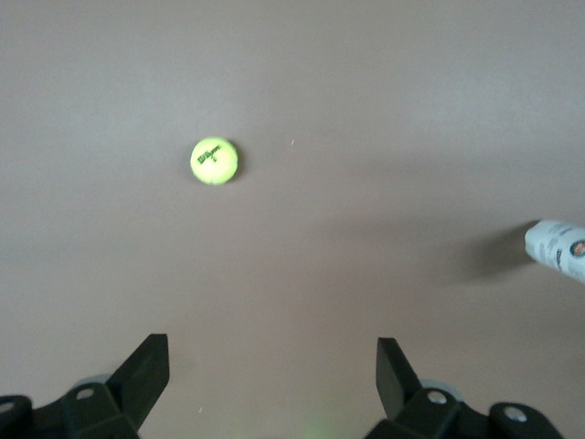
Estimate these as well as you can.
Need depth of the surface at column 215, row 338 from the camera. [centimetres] 63.9
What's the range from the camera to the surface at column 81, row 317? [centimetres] 62.7
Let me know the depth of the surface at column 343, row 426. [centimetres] 68.6
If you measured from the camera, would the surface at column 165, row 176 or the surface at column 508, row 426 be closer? surface at column 508, row 426
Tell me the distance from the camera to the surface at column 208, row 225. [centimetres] 59.3
